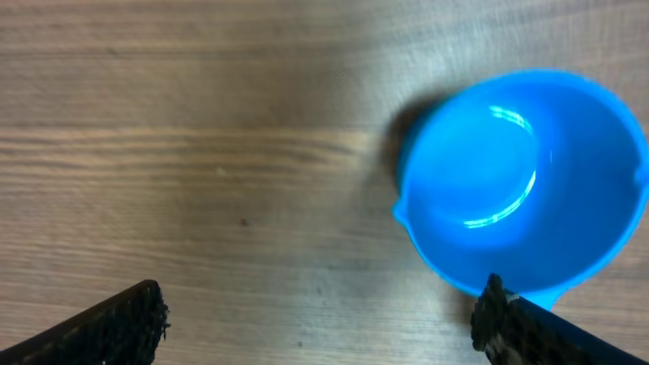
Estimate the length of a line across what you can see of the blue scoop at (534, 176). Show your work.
Real size ≈ 8.6 cm
Edges: (426, 262), (624, 105)
Size in pixels = √((624 - 426)² + (262 - 105)²) = 253 px
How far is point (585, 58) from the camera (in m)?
0.150
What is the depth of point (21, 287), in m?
0.209
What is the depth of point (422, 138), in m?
0.119
